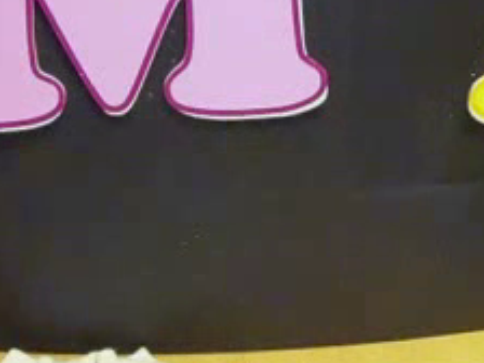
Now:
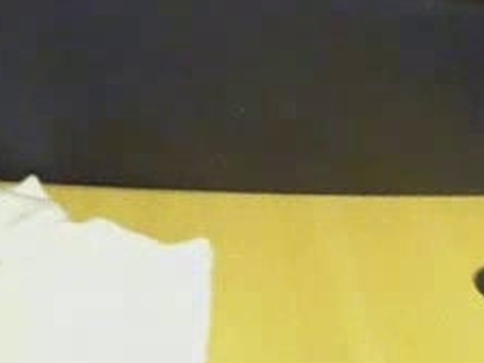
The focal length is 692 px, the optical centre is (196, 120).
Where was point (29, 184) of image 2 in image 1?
[141, 353]
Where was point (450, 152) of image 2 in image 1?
[462, 295]
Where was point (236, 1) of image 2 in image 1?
[290, 202]
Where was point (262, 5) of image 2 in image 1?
[309, 203]
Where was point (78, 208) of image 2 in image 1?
out of view
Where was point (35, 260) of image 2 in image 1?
out of view
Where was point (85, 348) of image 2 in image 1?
out of view
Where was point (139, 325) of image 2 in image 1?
out of view
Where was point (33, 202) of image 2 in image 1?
out of view
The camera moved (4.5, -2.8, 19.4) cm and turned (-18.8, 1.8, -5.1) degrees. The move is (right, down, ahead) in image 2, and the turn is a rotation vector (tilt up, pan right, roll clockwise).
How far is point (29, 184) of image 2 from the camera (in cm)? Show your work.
Same point in image 1: (141, 353)
Lens distortion: too large to triangulate
Estimated depth ≈ 59.5 cm
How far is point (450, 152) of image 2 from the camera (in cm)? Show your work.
Same point in image 1: (462, 295)
Lens distortion: too large to triangulate
Estimated depth ≈ 59.2 cm
